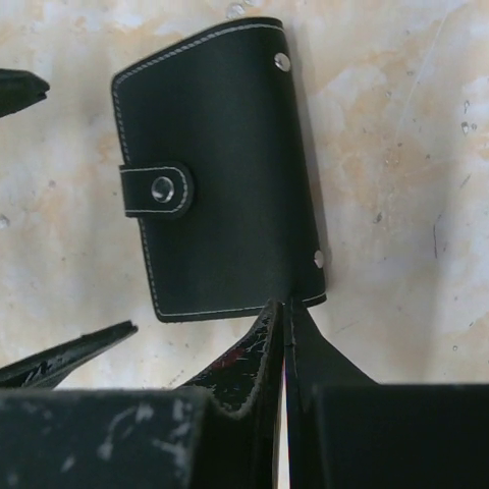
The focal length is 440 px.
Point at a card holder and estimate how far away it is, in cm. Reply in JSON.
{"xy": [216, 187], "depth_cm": 16.3}
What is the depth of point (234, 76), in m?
0.155
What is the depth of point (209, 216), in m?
0.165
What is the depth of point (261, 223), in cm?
15.8
